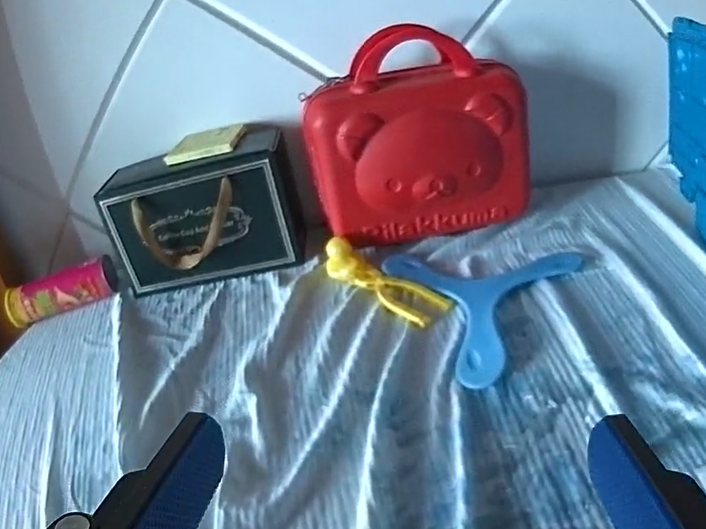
Any idea how wide the red bear-face case is? (Unit: mm) Leave out the unit.
=> 276
From the camera's point of view, is the blue toy at pixel <481, 363> or the red bear-face case farther away?
=> red bear-face case
